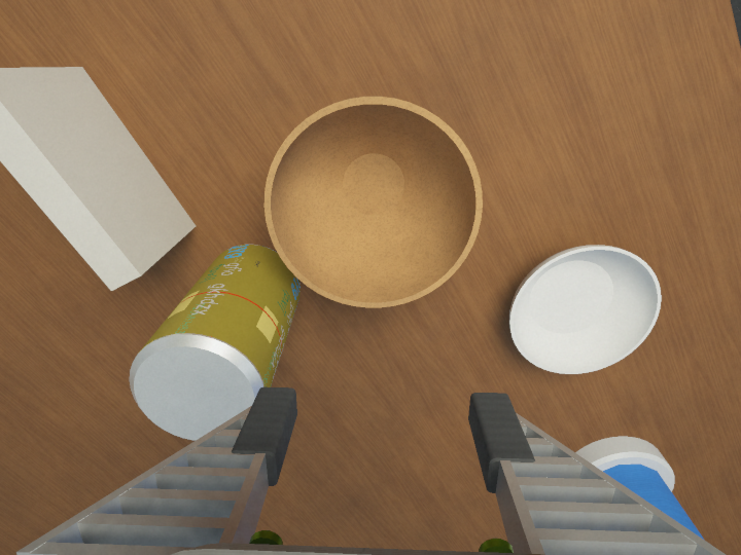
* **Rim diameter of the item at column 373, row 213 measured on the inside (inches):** 4.3 inches
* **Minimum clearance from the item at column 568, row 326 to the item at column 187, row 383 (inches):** 5.7 inches
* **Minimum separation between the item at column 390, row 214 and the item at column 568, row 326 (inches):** 2.4 inches
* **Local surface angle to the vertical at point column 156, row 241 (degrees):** 0°
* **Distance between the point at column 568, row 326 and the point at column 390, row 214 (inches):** 6.2 inches
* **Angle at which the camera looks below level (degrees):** 64°
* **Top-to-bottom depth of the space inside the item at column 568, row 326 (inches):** 0.9 inches
